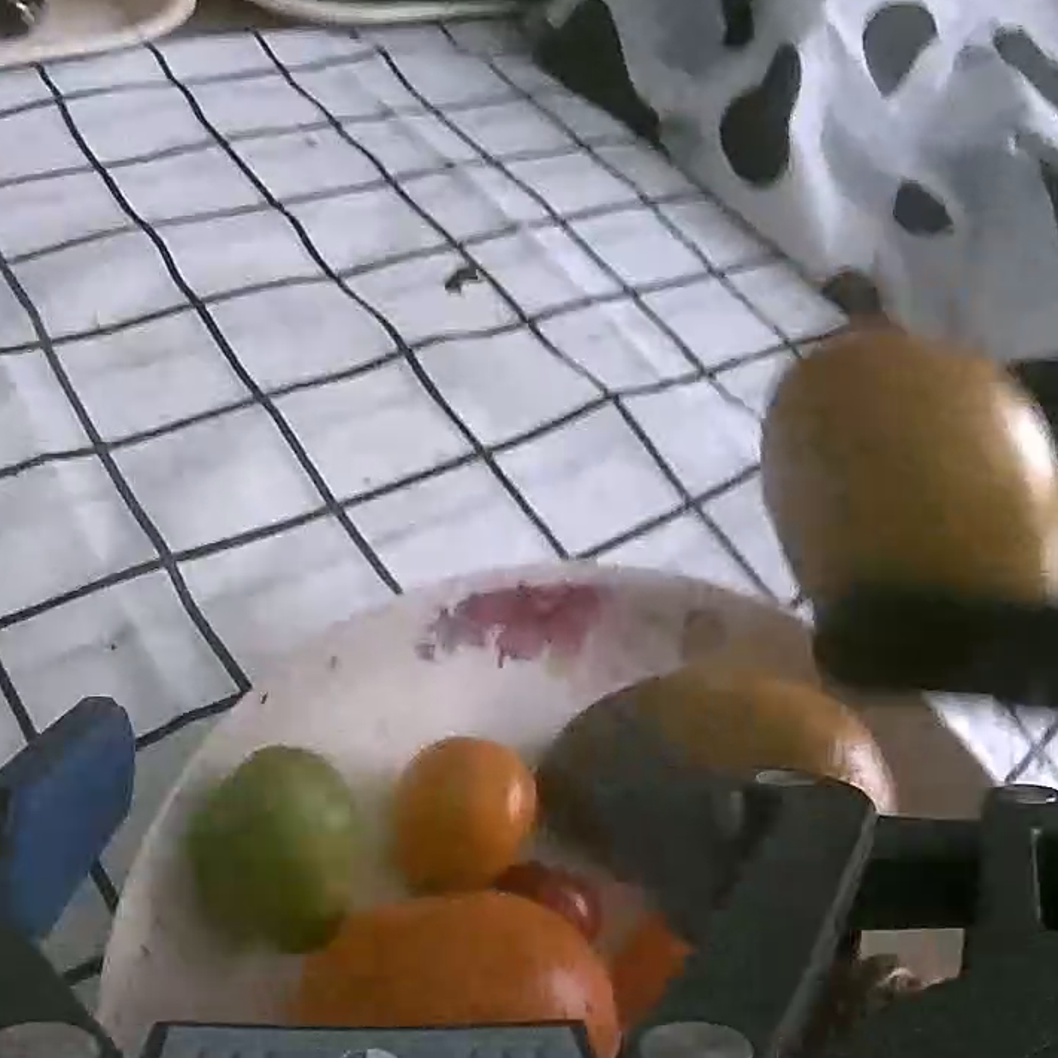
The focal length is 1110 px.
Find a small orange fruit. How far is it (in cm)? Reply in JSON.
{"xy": [460, 808], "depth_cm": 19.6}
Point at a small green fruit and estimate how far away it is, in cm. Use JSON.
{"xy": [274, 841], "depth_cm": 18.5}
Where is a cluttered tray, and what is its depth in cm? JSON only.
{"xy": [104, 23], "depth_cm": 40.6}
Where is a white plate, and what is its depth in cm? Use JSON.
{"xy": [375, 680], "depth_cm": 21.8}
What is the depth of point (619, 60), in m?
0.448
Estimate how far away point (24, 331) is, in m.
0.296
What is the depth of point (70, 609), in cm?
24.1
